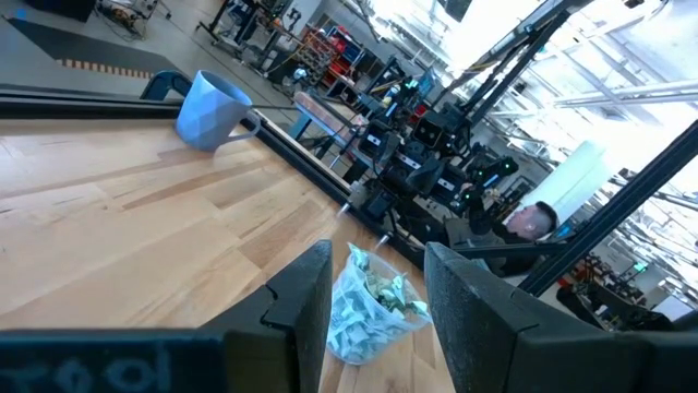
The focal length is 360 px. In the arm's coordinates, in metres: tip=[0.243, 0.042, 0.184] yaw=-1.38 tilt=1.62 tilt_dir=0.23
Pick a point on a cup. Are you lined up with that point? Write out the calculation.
Cup: at (365, 318)
Going straight down, the gripper lands: below the picture
Error right in the picture ≈ 0.091 m
Error up in the picture ≈ 0.187 m
Picture right, in the arm's axes = (cos(yaw), sin(yaw)) = (cos(-1.38), sin(-1.38)) = (0.190, -0.982)
Picture up, in the arm's axes = (-sin(yaw), cos(yaw)) = (0.982, 0.190)
Move = error right · picture right + error up · picture up = 0.091 · (0.190, -0.982) + 0.187 · (0.982, 0.190) = (0.201, -0.054) m
Target = tip + move = (0.243, 0.042) + (0.201, -0.054) = (0.444, -0.012) m
Distance to move = √(0.201² + (-0.054)²) = 0.208 m
Lined up (within 0.02 m)? 0.208 ≥ 0.02, so no
